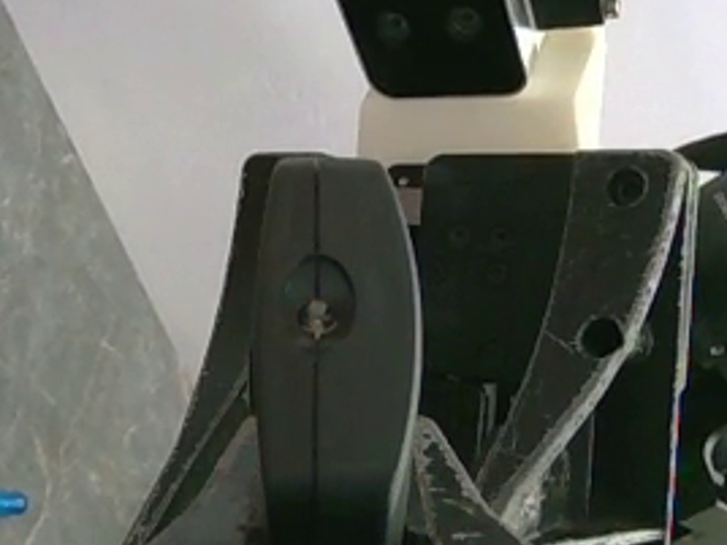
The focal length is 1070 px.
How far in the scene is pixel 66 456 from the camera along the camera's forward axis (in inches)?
21.35

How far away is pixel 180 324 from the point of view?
31.06 inches

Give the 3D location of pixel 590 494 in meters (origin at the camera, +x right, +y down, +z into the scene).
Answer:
(0.046, 0.046, 0.216)

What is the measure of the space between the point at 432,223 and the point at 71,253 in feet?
1.501

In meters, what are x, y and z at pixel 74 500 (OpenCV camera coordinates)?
(-0.146, 0.115, 0.531)

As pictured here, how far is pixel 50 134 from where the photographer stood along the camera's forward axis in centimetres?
69.9

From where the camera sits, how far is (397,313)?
0.286 feet

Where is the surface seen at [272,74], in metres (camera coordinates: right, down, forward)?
(-0.064, -0.138, 0.748)

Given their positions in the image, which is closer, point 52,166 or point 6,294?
point 6,294

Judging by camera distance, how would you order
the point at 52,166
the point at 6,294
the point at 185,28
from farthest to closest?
the point at 185,28 → the point at 52,166 → the point at 6,294

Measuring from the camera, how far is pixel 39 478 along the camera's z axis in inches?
19.92

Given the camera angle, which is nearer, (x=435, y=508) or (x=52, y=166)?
(x=435, y=508)

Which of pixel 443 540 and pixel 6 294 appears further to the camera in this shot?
pixel 6 294

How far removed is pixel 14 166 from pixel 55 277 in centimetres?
7.0

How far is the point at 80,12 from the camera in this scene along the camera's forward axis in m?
0.736

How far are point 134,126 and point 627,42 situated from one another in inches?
13.77

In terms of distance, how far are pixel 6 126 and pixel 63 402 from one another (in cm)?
18.0

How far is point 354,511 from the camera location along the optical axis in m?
0.085

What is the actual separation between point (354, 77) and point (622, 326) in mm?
570

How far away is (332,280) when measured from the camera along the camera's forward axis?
8.8 cm

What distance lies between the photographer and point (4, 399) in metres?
0.504

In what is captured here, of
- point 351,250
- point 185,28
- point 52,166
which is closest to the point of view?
point 351,250
